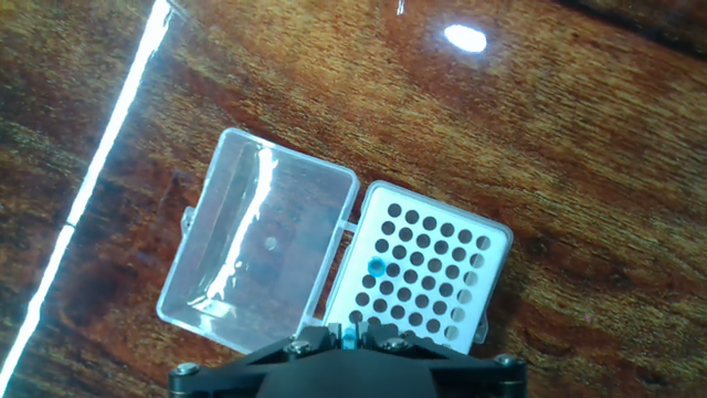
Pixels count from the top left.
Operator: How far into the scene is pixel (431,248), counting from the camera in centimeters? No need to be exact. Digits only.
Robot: 28
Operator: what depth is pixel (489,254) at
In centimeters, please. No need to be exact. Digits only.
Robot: 28
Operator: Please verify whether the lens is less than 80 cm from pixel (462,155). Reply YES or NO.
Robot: YES
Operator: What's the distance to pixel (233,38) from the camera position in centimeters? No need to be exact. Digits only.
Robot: 34
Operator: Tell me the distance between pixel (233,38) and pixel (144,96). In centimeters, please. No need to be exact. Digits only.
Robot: 7
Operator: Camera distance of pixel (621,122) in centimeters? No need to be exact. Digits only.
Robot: 34
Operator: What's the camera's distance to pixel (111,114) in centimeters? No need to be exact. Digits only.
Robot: 33
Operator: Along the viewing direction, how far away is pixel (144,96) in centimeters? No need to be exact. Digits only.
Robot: 33
